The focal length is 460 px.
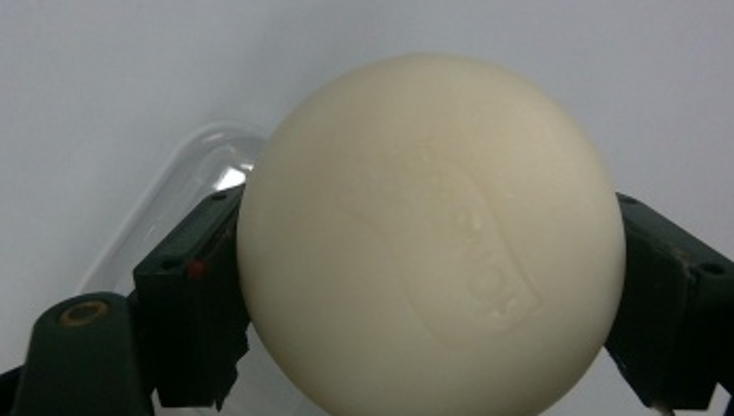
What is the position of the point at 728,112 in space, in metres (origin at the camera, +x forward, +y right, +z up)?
(0.162, 0.131, 0.034)

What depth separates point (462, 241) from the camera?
69 millimetres

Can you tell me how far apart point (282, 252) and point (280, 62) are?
0.392 ft

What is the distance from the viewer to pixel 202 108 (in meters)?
0.17

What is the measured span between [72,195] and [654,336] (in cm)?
19.0

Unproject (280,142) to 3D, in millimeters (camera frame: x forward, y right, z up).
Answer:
(79, -15, 11)

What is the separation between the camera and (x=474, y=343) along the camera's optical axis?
0.07m

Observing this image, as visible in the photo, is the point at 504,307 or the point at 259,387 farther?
the point at 259,387

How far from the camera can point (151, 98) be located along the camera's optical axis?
176 mm

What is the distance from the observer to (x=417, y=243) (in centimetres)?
6.9

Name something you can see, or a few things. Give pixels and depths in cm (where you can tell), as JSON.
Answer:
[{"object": "soap bar", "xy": [432, 250], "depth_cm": 6.9}, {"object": "clear tray", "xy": [189, 174]}]

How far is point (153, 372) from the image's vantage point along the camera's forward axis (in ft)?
0.23

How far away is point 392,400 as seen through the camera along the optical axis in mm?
69

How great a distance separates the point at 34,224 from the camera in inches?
6.90

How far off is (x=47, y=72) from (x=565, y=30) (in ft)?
0.66

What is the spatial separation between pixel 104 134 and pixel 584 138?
17.1 centimetres

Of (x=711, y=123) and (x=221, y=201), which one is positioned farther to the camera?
(x=711, y=123)

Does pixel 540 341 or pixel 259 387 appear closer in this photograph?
pixel 540 341
